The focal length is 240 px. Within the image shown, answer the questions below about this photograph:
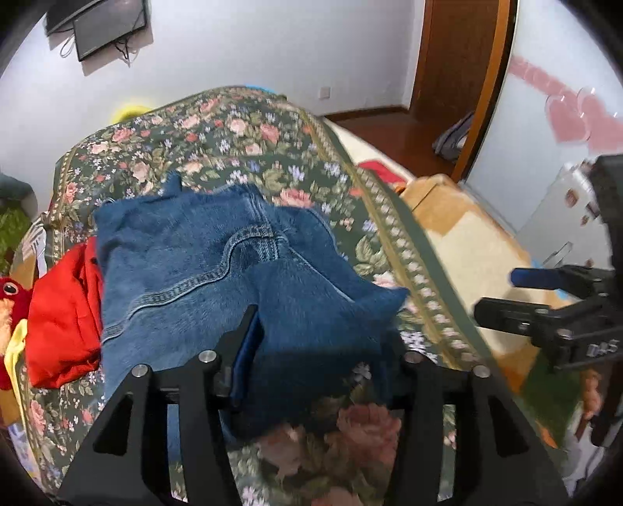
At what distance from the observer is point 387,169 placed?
1.476 feet

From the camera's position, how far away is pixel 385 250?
0.280m

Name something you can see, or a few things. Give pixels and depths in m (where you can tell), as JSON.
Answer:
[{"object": "floral bedspread", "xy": [241, 140], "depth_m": 0.429}, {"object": "red garment", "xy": [62, 319]}]

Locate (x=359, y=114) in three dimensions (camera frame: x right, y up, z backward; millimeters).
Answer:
(388, 1118, -1708)

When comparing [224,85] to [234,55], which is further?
[224,85]

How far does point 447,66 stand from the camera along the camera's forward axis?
46.03 inches

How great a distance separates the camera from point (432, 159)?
137.1 cm

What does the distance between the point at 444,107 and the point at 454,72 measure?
0.328m

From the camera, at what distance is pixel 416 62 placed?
139.0 centimetres

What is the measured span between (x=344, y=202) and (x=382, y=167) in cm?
19.1

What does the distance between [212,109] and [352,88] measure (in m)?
1.469

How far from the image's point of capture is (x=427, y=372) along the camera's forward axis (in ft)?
0.214

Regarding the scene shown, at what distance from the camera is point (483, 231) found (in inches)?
11.15

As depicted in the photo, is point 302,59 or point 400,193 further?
point 302,59

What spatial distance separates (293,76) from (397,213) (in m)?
1.425

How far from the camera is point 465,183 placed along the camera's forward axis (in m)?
1.044

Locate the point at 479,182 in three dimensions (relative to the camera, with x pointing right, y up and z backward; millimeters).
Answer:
(853, 347, -963)

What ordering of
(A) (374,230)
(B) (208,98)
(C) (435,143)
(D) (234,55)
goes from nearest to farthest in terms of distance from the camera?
1. (A) (374,230)
2. (B) (208,98)
3. (D) (234,55)
4. (C) (435,143)
